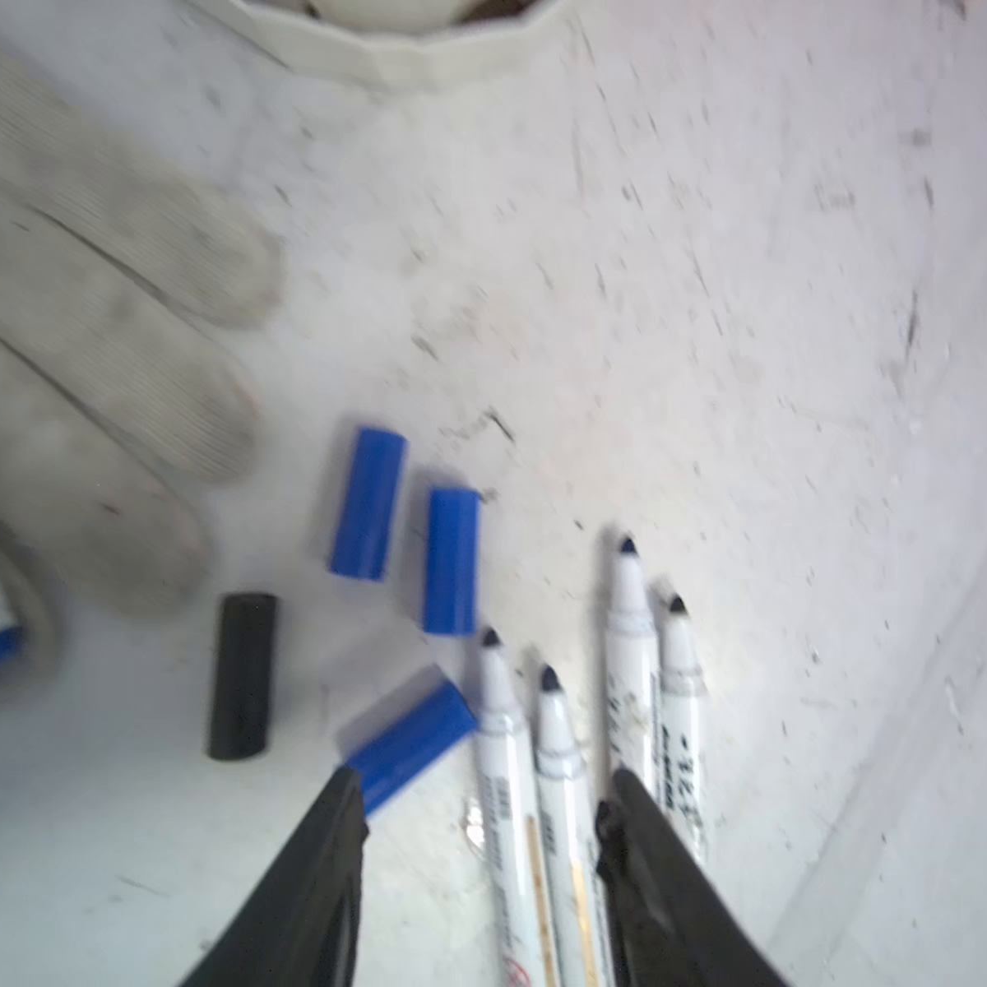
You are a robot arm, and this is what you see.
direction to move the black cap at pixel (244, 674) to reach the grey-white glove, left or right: left
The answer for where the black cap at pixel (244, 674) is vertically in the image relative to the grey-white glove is down.
